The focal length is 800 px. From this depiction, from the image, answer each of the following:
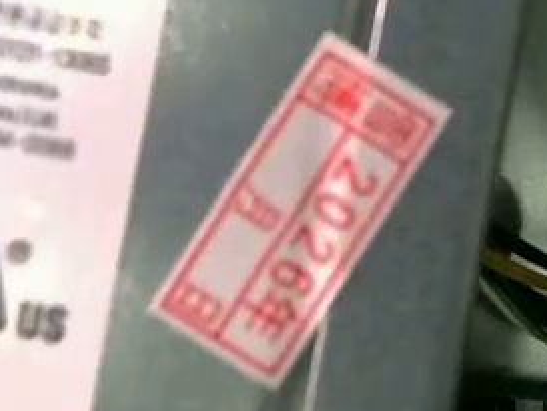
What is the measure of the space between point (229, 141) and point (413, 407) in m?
0.01

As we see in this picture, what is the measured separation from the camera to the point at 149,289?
0.04m

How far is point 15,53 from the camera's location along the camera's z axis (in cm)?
3.8

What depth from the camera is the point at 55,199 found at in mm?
38

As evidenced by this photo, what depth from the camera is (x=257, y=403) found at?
3.8 cm

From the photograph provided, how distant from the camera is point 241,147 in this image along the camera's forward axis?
3.7 cm

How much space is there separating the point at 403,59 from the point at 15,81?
0.02 m

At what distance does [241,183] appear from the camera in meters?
0.04

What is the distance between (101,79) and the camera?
38mm

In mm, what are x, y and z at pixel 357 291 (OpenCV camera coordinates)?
(4, 4, 37)

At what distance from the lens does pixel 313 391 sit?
0.04 m

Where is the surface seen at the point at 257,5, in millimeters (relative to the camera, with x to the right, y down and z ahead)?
(-1, -9, 36)

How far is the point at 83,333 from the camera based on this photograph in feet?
0.13

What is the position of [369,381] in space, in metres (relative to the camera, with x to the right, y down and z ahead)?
(0.004, 0.008, 0.037)
